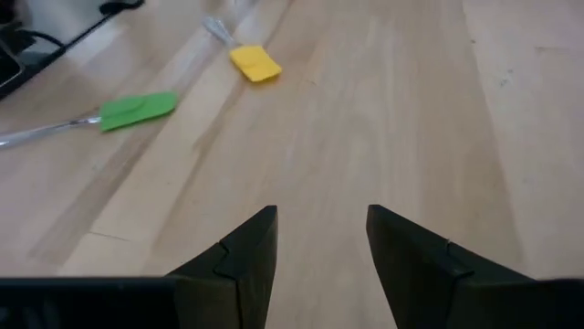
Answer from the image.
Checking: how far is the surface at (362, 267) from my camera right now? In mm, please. Somewhere near 147 millimetres.
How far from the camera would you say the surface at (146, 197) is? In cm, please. I'd say 18.8 centimetres.
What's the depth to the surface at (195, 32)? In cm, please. I'd estimate 33.0 centimetres.
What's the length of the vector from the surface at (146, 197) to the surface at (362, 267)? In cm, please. roughly 13.7 centimetres
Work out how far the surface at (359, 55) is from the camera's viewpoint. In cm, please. 26.8 centimetres from the camera.
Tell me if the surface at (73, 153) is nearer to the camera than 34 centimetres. yes
